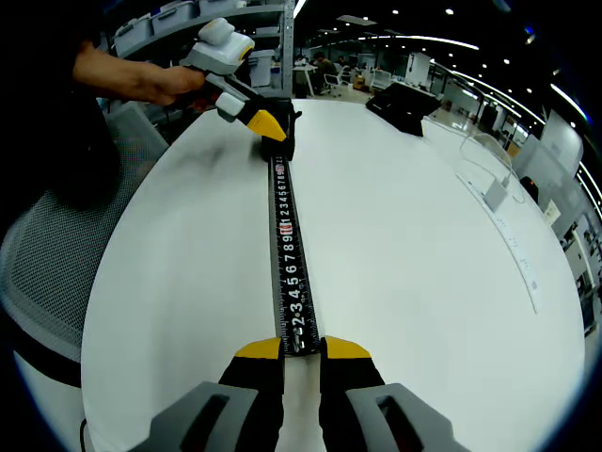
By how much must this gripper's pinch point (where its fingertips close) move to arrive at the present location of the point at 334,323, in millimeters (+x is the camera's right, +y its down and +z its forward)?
(19, -1, 11)

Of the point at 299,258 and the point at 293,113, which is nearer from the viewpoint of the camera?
the point at 299,258

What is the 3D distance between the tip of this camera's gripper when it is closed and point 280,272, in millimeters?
47

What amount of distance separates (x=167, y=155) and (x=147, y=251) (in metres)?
0.24

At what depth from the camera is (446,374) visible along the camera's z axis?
10.4 cm

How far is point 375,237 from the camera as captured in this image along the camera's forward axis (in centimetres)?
18.7

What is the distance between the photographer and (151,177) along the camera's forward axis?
9.84 inches

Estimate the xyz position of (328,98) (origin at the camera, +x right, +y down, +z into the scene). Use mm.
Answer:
(491, -2736, 3129)

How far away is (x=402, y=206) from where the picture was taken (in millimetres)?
219

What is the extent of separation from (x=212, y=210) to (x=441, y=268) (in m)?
0.25

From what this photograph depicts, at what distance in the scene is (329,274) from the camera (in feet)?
0.53

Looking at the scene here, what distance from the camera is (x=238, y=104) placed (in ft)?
0.55

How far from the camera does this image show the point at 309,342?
0.11 meters

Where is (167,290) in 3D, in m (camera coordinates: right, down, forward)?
(-0.118, 0.044, 0.141)

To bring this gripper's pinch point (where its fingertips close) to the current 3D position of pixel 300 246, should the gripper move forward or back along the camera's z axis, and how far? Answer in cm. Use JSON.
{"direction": "forward", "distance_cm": 3.8}

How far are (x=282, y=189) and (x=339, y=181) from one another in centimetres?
7.7

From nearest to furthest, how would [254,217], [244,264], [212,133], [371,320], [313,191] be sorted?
1. [371,320]
2. [244,264]
3. [254,217]
4. [313,191]
5. [212,133]

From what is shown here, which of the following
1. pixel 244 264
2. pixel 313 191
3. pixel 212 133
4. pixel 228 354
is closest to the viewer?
pixel 228 354

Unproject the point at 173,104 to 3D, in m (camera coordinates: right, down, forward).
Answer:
(-0.181, -0.189, 0.184)

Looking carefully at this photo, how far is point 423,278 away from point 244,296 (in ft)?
0.53

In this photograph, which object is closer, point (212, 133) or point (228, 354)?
point (228, 354)

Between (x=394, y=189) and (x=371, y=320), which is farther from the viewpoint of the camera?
(x=394, y=189)

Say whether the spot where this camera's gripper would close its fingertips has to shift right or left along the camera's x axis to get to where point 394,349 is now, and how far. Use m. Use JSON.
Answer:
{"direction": "right", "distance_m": 0.065}

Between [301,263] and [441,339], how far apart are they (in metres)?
0.14

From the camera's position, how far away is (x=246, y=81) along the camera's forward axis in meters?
0.78

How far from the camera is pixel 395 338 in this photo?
128 millimetres
